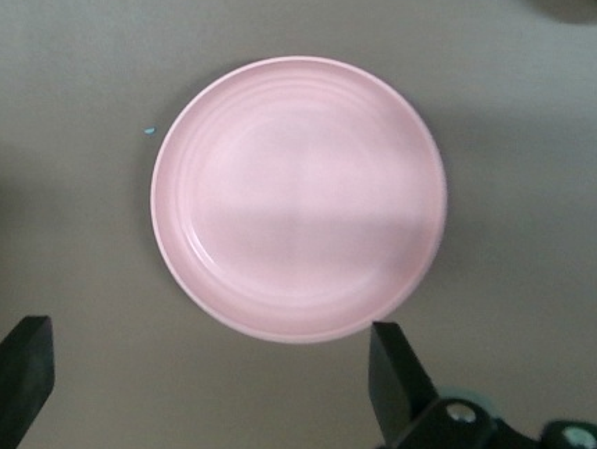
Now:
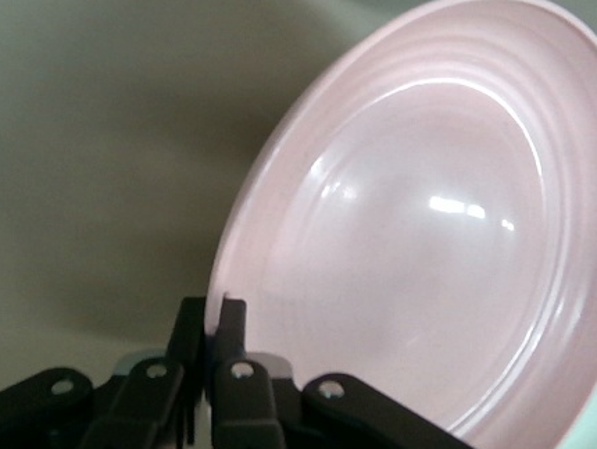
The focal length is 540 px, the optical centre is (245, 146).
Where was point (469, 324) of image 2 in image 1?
out of view
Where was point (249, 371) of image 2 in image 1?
on the gripper
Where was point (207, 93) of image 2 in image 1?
[556, 124]
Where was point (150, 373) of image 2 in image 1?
on the gripper
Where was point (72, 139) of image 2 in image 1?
[466, 176]
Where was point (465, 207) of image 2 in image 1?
out of view
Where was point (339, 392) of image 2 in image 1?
on the gripper
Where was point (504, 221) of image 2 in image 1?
out of view
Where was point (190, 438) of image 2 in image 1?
on the gripper
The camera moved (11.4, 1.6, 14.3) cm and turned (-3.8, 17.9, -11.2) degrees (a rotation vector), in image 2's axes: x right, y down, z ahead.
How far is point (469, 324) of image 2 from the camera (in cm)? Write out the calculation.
Same point in image 1: out of view, so can't triangulate
Estimated depth ≈ 20.6 cm
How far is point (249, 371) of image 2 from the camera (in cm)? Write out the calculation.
Same point in image 1: it moves with the camera, so can't triangulate
Estimated depth ≈ 11.8 cm
